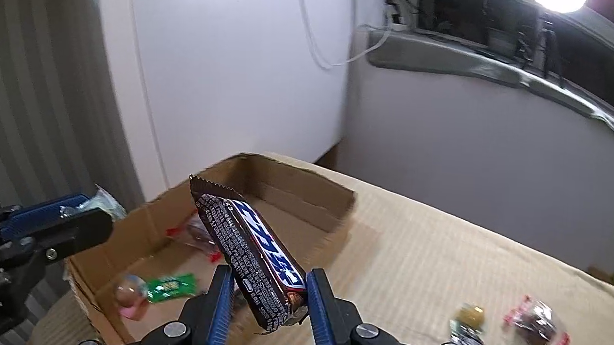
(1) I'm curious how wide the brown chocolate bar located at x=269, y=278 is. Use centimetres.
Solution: 2.2 centimetres
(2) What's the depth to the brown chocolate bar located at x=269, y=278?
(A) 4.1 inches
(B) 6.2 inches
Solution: A
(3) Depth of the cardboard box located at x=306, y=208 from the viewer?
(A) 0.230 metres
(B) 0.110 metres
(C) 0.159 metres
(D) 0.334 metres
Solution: D
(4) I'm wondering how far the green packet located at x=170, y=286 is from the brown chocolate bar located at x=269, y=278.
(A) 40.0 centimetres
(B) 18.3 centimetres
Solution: B
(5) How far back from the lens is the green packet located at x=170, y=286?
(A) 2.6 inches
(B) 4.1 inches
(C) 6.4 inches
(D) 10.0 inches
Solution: D
